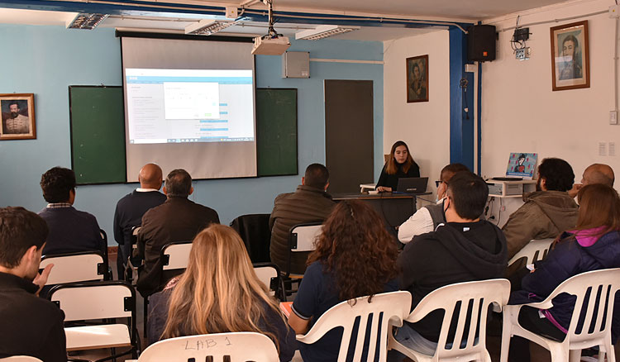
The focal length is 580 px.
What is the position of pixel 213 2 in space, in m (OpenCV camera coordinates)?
(-0.93, -1.72, 5.58)

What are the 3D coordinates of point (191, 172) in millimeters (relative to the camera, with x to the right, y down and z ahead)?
(-1502, -110, 7340)

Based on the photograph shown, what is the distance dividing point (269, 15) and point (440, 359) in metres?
3.32

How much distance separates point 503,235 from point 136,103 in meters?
5.37

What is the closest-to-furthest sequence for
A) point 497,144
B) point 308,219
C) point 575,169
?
point 308,219 → point 575,169 → point 497,144

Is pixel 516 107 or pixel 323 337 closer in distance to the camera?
pixel 323 337

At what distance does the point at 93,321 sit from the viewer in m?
4.37

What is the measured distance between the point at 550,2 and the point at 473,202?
13.2 feet

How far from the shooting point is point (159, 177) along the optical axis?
15.4 feet

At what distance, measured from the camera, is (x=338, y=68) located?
8109 mm

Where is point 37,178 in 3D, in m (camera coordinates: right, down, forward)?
(-3.16, -0.02, 6.73)

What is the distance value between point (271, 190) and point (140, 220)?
11.4 feet

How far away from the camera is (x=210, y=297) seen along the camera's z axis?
6.19 ft

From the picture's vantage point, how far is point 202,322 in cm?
188

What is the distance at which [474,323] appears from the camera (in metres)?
2.56

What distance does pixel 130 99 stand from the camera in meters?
6.98

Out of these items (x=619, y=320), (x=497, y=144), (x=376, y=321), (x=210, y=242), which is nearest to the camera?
(x=210, y=242)

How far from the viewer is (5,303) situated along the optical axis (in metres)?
1.81

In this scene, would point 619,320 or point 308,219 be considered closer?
point 619,320

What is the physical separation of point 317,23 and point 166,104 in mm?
2229

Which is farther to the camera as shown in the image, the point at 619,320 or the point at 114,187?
the point at 114,187

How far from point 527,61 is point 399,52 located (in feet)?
6.94

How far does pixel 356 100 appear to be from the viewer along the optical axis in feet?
27.0
